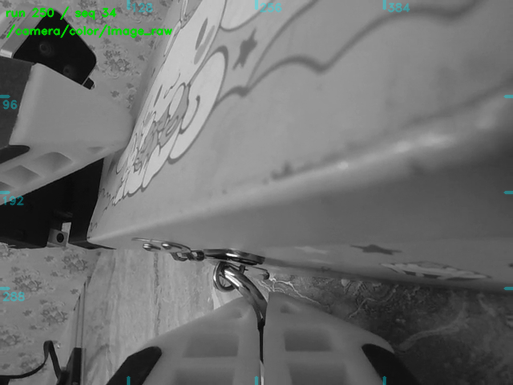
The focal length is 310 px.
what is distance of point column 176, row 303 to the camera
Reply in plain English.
The depth is 221mm.
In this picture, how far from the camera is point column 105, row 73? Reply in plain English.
Roughly 594mm from the viewpoint.
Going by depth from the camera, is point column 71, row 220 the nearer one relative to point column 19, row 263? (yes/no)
Yes.
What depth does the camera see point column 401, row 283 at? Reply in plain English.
Roughly 89mm.
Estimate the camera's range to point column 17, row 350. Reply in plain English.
Approximately 614mm.
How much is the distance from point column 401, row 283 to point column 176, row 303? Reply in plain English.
Somewhere around 173mm.
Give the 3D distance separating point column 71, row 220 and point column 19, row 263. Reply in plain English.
It's about 541mm.
